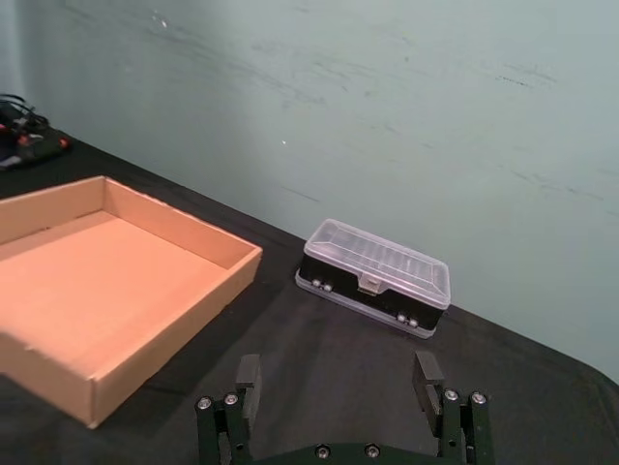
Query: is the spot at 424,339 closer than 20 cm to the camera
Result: nope
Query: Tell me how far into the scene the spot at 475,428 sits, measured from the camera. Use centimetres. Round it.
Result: 12 cm
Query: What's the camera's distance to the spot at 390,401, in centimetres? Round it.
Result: 30 cm
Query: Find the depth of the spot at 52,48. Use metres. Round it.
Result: 0.89 m
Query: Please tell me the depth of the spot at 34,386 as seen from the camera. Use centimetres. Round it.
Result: 22 cm
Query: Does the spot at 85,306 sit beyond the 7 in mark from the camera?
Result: yep
